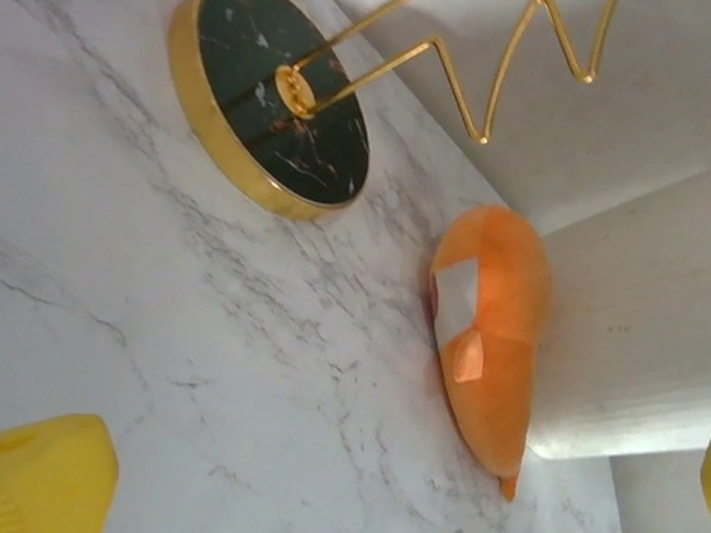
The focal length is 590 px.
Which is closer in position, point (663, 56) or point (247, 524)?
point (247, 524)

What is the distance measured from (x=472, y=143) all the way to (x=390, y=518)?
425 millimetres

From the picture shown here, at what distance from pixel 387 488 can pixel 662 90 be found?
1.543ft

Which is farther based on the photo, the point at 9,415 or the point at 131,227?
the point at 131,227

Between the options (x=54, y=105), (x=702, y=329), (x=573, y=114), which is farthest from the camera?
(x=573, y=114)

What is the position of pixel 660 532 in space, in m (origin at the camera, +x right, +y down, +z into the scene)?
(0.387, 0.338, 0.713)

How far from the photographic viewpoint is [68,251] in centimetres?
24.0

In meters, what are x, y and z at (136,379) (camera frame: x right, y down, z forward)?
(-0.089, 0.046, 0.246)

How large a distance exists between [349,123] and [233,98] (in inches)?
4.28

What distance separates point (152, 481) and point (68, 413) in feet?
0.142

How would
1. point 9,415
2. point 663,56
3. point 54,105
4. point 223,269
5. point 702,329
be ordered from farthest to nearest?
1. point 663,56
2. point 702,329
3. point 223,269
4. point 54,105
5. point 9,415

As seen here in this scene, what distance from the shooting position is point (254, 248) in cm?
32.6

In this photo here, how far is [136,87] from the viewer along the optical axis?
0.961ft

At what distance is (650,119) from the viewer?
596 millimetres

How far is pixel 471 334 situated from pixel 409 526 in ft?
0.430

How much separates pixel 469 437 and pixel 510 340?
8.2 cm

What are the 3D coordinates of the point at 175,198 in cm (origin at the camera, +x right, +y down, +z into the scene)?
(-8.7, -3.3, 29.2)

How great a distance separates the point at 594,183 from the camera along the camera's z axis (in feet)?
2.262

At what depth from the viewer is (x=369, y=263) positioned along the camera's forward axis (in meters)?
0.414

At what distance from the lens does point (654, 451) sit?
497 mm

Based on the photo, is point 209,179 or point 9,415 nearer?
point 9,415

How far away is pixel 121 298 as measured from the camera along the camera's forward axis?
252 millimetres

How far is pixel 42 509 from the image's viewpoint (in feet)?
0.267
